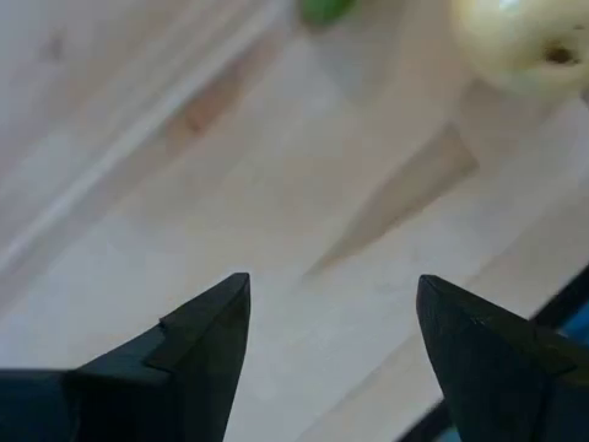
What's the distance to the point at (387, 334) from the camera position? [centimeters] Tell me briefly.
The point at (387, 334) is at a depth of 22.5 cm.
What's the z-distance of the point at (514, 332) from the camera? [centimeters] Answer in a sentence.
From the viewpoint of this photo, the point at (514, 332) is 7.1 cm away.
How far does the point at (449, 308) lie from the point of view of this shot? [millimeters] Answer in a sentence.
The camera is separated from the point at (449, 308) by 87 mm.
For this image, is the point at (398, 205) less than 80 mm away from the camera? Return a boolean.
False
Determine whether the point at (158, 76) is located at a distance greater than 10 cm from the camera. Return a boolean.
True
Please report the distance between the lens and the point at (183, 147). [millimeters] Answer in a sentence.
The camera sees the point at (183, 147) at a depth of 186 mm.
